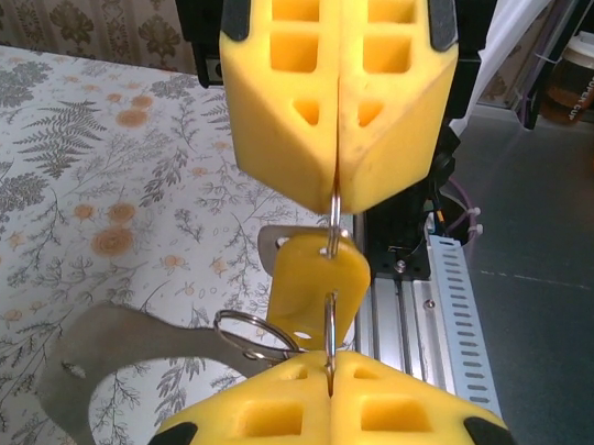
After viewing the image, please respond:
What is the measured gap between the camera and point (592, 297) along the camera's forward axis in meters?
0.472

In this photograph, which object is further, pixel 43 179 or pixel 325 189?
pixel 43 179

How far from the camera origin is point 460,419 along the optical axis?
6.3cm

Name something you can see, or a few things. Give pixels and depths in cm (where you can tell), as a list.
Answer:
- keyring (333, 232)
- smaller ring (254, 331)
- yellow tag (309, 281): 10.2 cm
- cup (584, 70): 64.4 cm
- flat silver key (98, 364)

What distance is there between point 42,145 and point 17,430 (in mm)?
342

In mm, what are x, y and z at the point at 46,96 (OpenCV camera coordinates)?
(-347, -176, 609)

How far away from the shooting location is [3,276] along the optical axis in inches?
16.38

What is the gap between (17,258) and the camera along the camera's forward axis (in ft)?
1.412

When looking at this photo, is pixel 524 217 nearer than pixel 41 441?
No

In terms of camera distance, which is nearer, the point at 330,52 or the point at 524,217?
the point at 330,52

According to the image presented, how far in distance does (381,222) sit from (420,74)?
1.359 ft

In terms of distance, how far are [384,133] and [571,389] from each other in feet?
1.437

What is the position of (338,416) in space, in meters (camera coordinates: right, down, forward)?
(0.006, 0.030, 0.065)

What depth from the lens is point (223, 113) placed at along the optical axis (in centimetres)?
62.7

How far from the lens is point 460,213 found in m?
0.540

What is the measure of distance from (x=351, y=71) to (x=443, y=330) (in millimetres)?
392

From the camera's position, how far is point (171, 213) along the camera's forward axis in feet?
1.605

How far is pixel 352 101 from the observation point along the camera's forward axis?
8.2cm
